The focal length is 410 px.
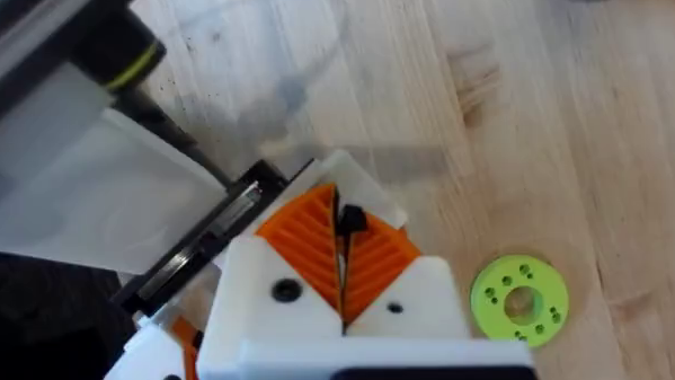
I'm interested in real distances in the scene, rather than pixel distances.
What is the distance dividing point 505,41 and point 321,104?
18.1 cm

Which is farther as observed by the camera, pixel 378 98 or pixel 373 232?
pixel 378 98

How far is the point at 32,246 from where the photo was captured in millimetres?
138

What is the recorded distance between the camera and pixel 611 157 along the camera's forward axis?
1.299 feet

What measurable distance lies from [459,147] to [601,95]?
143 millimetres

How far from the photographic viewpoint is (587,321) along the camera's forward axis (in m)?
0.409

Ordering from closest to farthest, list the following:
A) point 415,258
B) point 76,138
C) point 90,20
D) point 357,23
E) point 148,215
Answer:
point 90,20
point 76,138
point 415,258
point 148,215
point 357,23

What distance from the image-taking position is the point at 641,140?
0.395 metres

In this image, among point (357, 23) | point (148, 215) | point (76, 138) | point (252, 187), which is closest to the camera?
point (76, 138)

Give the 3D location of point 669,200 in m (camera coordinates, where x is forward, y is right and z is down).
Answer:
(0.401, 0.322, 0.010)

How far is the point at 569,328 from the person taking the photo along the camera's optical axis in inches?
16.12

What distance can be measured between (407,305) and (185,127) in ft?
1.042

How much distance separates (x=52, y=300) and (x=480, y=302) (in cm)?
100.8

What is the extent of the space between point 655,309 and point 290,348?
1.496 feet

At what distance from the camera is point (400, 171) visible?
0.391 m

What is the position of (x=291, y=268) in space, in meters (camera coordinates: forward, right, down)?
(0.134, -0.015, 0.026)

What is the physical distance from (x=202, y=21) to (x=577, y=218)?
40.0cm

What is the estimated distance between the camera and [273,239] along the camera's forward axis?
150 millimetres

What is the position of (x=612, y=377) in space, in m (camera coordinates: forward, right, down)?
(0.415, 0.275, 0.188)

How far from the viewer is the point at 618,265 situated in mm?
405

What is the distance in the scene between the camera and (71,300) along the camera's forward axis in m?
0.970

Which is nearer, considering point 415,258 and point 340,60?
point 415,258

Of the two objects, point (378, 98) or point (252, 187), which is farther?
point (378, 98)
